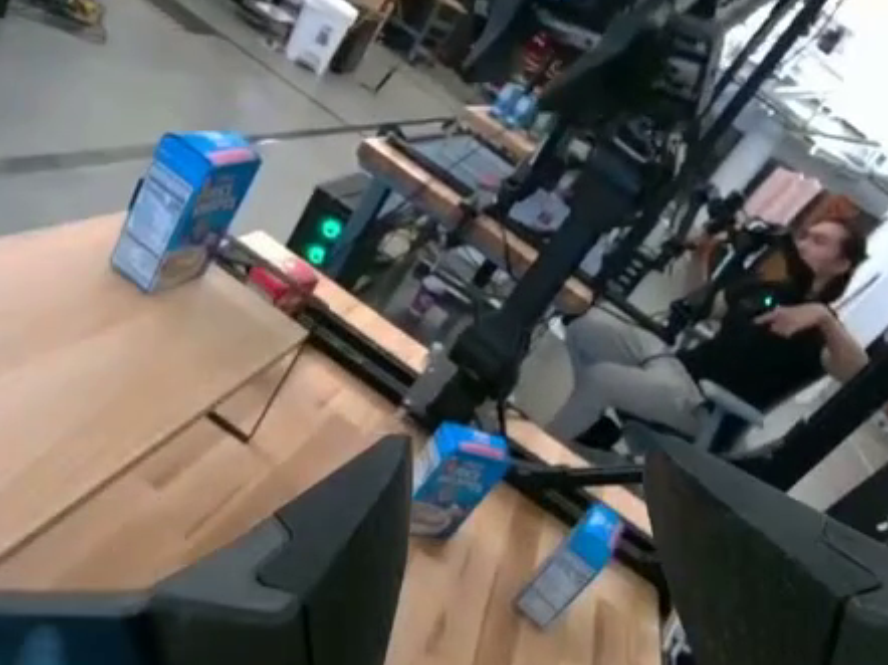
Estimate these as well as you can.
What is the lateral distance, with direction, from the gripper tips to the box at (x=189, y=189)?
21.9 cm to the left
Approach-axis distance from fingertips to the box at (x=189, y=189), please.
38.0 cm
